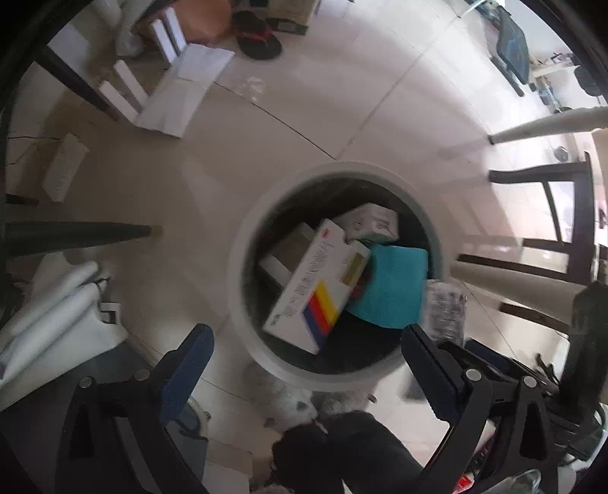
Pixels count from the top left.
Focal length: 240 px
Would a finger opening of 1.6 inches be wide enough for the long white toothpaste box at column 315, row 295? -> No.
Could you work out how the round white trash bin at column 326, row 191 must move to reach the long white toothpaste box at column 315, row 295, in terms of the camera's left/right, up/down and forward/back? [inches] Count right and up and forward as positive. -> -0.5, -5.0, -0.3
